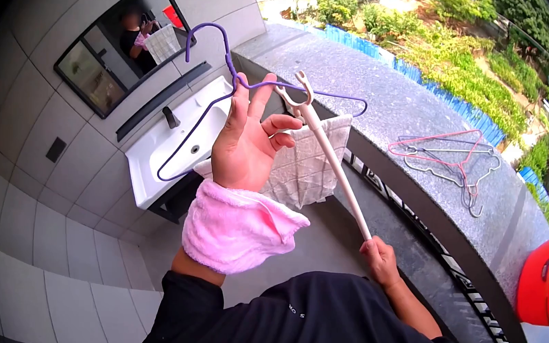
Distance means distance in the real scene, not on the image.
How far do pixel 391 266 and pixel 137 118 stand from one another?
4.347 ft

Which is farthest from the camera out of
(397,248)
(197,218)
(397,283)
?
(397,248)

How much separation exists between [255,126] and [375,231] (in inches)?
43.73

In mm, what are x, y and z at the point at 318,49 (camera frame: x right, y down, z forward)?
(213, -604, 901)

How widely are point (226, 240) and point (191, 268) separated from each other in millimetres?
99

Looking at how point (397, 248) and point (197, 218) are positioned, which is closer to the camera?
point (197, 218)

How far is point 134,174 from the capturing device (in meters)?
1.043

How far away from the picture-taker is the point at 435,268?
879 millimetres

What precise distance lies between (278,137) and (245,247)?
18.3cm

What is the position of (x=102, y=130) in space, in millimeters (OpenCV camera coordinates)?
(-996, -257, 904)

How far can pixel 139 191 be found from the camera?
3.197ft

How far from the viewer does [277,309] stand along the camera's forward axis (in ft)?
0.788

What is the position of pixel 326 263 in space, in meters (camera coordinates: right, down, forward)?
(0.395, 0.690, 1.450)

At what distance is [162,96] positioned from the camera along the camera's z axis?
3.406ft

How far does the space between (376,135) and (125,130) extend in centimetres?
126.3

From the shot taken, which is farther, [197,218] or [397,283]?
[397,283]

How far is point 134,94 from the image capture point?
3.057 ft

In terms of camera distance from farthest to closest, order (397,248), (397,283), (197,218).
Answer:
(397,248) > (397,283) > (197,218)

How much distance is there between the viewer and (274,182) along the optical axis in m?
0.519

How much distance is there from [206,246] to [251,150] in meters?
0.151

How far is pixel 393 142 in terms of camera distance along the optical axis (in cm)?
57.5

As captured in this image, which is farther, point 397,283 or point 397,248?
point 397,248

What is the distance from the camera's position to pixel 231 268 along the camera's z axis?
1.013 feet
